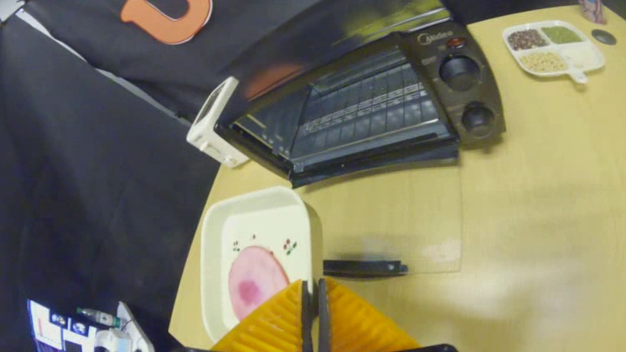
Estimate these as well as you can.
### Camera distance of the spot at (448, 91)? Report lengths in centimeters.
Close to 22.6 centimeters.

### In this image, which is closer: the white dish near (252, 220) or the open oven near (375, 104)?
Closer: the white dish

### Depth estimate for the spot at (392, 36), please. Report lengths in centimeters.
The spot at (392, 36) sits about 19.1 centimeters away.

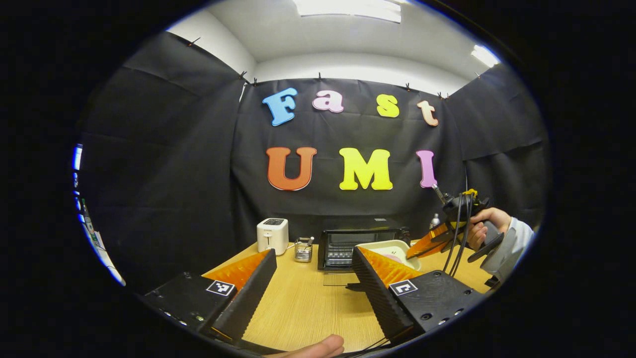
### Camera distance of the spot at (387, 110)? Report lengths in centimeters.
Close to 98.4 centimeters.

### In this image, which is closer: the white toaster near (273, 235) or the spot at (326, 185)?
Closer: the white toaster near (273, 235)

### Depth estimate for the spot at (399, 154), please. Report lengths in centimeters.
The spot at (399, 154) sits about 92.4 centimeters away.

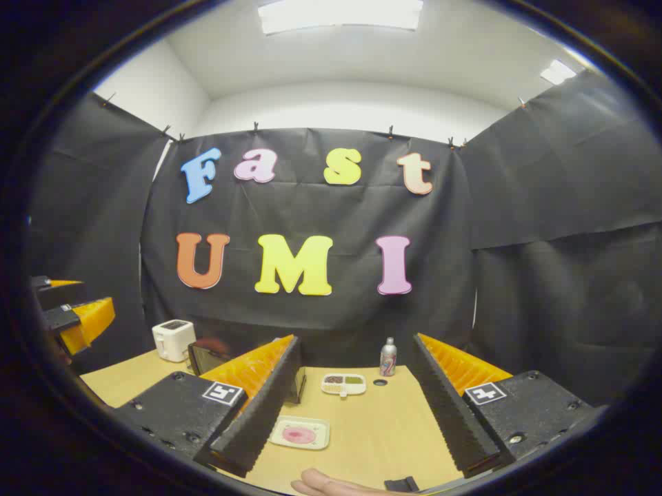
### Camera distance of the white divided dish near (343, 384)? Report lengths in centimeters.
Close to 65.7 centimeters.

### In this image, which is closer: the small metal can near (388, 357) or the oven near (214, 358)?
Closer: the oven

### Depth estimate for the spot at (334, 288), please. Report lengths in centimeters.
The spot at (334, 288) sits about 95.6 centimeters away.

